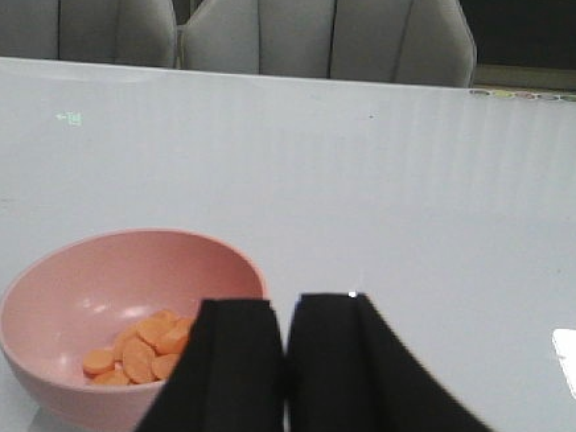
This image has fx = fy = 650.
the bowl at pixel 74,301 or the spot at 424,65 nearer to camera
bowl at pixel 74,301
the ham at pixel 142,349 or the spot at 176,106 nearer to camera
ham at pixel 142,349
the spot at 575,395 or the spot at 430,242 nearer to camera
spot at 575,395
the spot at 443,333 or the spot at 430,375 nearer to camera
spot at 430,375
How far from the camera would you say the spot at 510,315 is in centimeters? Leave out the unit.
44.6
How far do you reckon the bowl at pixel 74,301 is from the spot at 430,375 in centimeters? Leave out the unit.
32.7
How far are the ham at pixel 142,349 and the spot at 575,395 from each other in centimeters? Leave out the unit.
24.5
